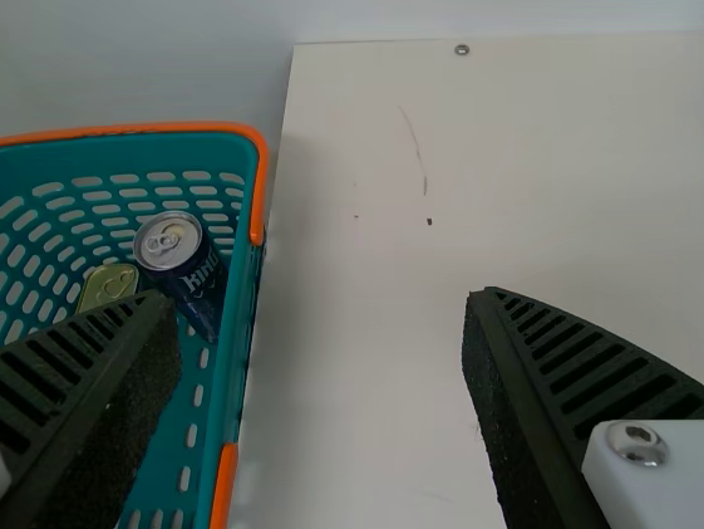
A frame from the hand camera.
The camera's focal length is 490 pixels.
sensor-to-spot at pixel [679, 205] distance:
37.6 centimetres
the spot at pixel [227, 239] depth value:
49.9 centimetres
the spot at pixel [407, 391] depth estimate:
32.2 centimetres
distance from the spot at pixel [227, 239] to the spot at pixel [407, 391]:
26.4 centimetres
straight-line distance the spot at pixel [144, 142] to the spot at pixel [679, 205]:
43.2 centimetres
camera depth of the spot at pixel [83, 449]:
7.3 centimetres
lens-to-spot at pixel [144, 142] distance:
40.5 centimetres
